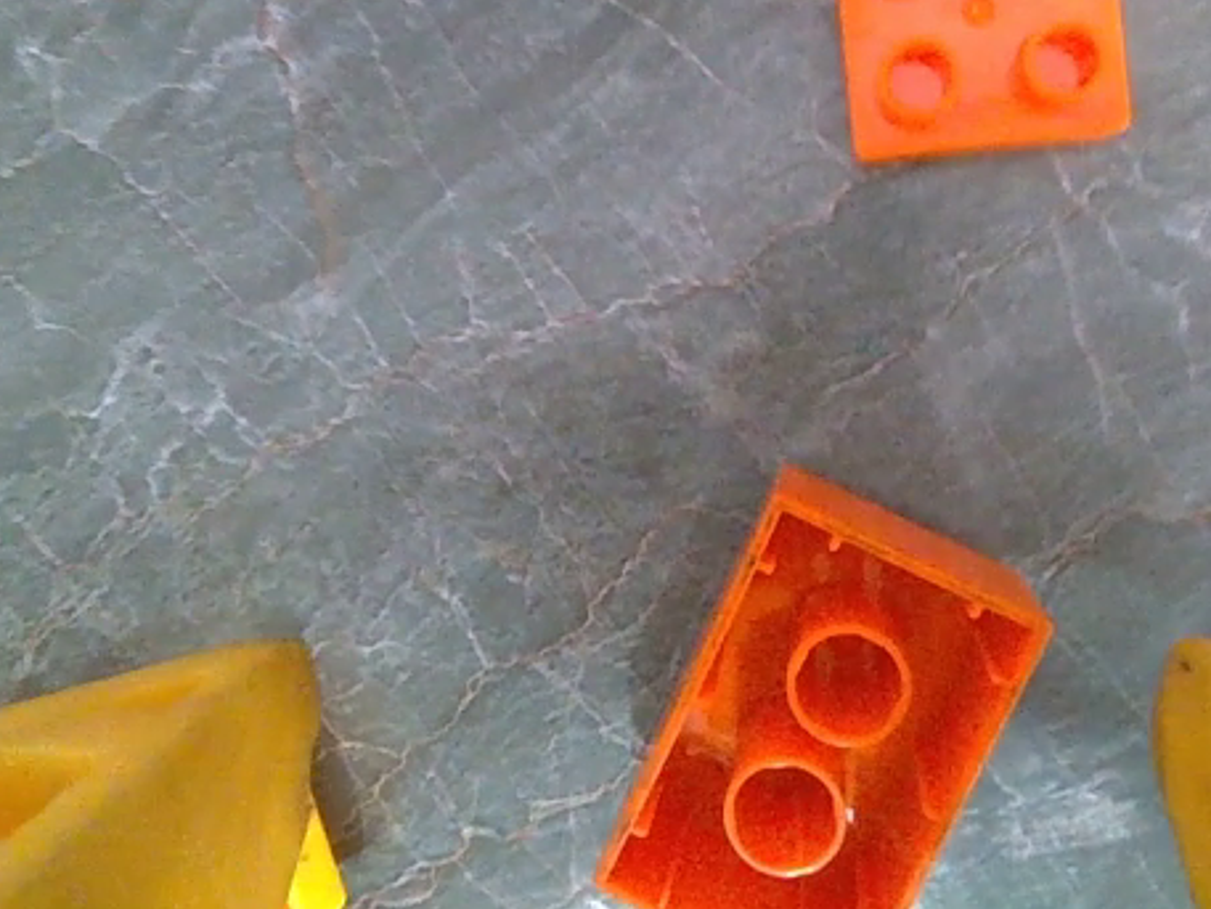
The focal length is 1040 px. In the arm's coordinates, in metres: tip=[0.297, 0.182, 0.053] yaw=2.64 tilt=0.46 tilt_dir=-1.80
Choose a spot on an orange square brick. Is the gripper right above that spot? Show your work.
Orange square brick: pixel (979, 3)
Going straight down, the gripper lands at: (772, 590)
Offset right in the picture ≈ 0.024 m
Offset up in the picture ≈ 0.069 m
Picture right, in the arm's axes = (cos(yaw), sin(yaw)) = (cos(2.64), sin(2.64)) = (-0.877, 0.481)
Picture up, in the arm's axes = (-sin(yaw), cos(yaw)) = (-0.481, -0.877)
Move = offset right × picture right + offset up × picture up = 0.024 × (-0.877, 0.481) + 0.069 × (-0.481, -0.877) = (-0.054, -0.049) m
Target = tip + move = (0.297, 0.182) + (-0.054, -0.049) = (0.243, 0.133) m
Length of the move = √((-0.054)² + (-0.049)²) = 0.073 m
Lined up (within 0.02 m)? 0.073 ≥ 0.02, so no
